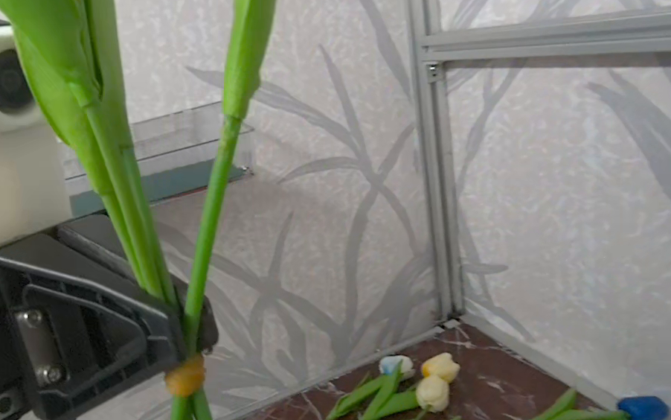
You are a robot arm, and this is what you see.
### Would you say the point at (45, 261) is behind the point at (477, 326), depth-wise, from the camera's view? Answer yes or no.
No.

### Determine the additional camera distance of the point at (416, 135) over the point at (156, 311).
687 millimetres.

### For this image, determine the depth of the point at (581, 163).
647 millimetres.

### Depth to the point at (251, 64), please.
128 millimetres.

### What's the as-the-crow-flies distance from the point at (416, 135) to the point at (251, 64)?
711 millimetres.

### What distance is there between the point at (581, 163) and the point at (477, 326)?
304 millimetres.

